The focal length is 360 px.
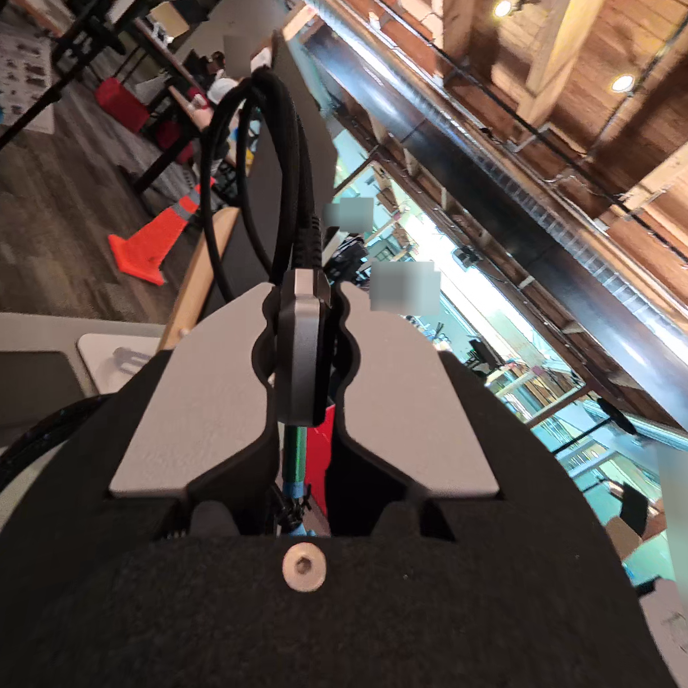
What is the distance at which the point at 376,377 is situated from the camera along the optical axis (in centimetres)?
8.7

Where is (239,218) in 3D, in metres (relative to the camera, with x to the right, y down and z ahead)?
(-0.126, -0.151, 0.411)

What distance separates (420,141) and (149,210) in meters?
3.561

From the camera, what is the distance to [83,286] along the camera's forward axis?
1564 millimetres

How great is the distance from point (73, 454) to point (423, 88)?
16.462 feet

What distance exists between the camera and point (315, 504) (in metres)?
0.753

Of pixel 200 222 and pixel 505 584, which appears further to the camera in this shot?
pixel 200 222

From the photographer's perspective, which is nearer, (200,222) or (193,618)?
(193,618)

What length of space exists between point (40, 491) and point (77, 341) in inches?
21.66

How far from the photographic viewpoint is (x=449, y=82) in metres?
4.295

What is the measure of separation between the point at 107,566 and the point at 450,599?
0.149 ft

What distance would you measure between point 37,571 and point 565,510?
8.1 centimetres

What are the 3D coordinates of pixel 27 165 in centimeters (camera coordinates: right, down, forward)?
(-173.8, -98.2, 175.4)

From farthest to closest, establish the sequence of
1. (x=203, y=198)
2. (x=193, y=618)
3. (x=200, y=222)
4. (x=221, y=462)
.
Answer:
(x=200, y=222), (x=203, y=198), (x=221, y=462), (x=193, y=618)

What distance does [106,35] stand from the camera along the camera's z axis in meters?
1.138

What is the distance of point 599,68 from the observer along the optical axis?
9.810 ft

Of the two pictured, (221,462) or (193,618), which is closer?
(193,618)

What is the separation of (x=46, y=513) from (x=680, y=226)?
491.8 centimetres

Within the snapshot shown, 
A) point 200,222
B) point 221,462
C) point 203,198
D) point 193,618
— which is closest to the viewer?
point 193,618

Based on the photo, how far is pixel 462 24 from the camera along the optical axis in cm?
361.7

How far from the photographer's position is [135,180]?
2788 mm

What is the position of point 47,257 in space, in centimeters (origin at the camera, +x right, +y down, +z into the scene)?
(-133.5, -38.8, 147.6)

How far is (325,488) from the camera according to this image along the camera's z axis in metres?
0.695
